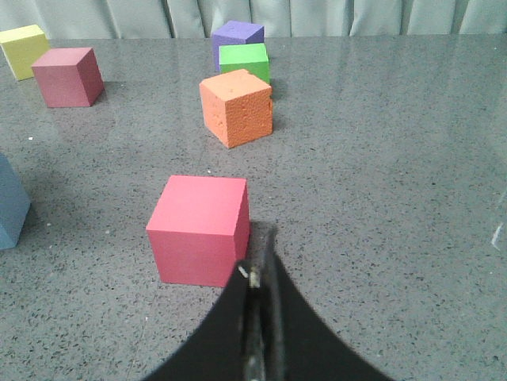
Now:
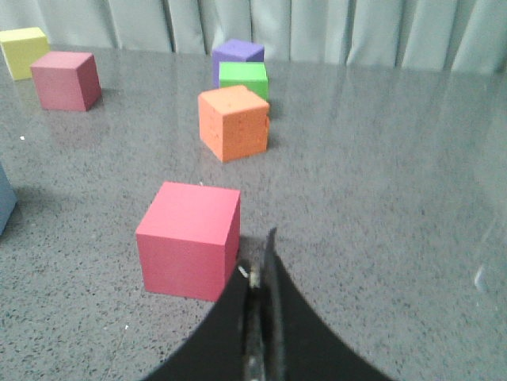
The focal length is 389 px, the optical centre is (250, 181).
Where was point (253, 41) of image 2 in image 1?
[252, 21]
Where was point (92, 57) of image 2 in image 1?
[91, 51]
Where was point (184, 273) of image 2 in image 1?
[198, 263]
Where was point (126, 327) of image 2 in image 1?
[146, 318]
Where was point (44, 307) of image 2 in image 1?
[67, 305]
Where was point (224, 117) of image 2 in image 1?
[227, 103]
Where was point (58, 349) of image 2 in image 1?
[83, 344]
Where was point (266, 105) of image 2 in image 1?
[268, 87]
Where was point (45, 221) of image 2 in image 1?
[60, 220]
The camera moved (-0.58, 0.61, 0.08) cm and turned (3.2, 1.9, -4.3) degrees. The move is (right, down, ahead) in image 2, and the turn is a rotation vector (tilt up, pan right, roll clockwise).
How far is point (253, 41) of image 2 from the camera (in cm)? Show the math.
Same point in image 1: (252, 21)
Lens distortion: small
Without the rotation = (252, 21) rotated by (-3.2, -1.9, 4.3) degrees = (250, 46)
Disparity in y = 46 - 41 = 5 px, too small to triangulate
Depth ≈ 73.2 cm
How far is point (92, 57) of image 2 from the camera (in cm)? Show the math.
Same point in image 1: (91, 51)
Lens distortion: small
Without the rotation = (91, 51) rotated by (-3.2, -1.9, 4.3) degrees = (88, 61)
Disparity in x = 88 - 92 = -4 px, too small to triangulate
Depth ≈ 54.7 cm
